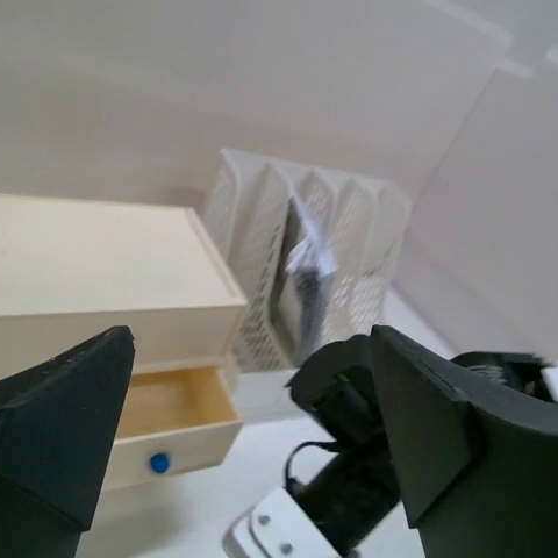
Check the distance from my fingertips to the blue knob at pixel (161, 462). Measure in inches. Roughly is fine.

I'd put it at 12 inches.

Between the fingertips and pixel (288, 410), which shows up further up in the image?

The fingertips are further up in the image.

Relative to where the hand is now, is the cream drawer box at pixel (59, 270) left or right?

Easy: left.

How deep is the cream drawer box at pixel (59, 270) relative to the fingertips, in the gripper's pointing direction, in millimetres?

166 millimetres in the pointing direction.

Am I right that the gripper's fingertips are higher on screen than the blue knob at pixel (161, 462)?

Yes.

